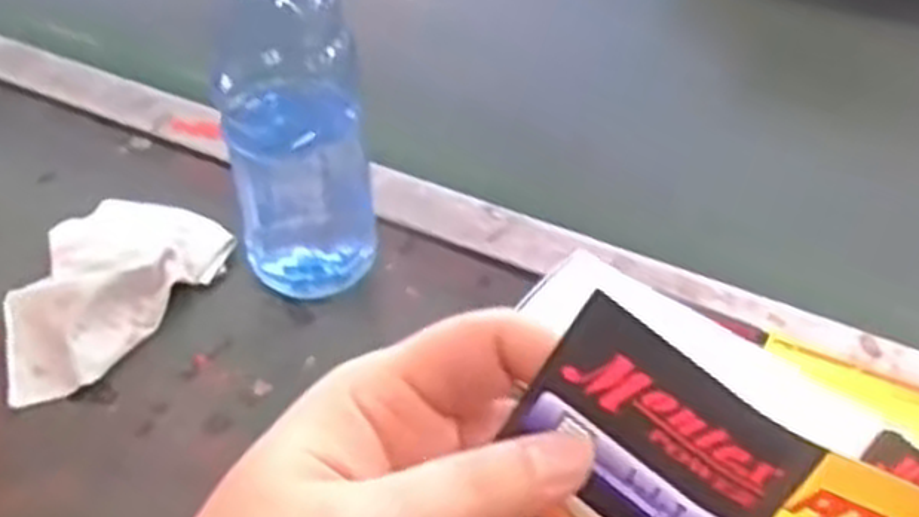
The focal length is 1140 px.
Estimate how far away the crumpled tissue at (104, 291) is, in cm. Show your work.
Opposite edges: (8, 404), (216, 221)
Real span ≈ 15.6 cm
Apparent span = √((216 − 8)² + (404 − 221)²) = 277 px
Distance = focal length × real span / apparent span = 1140 × 15.6 / 277 = 64.2 cm
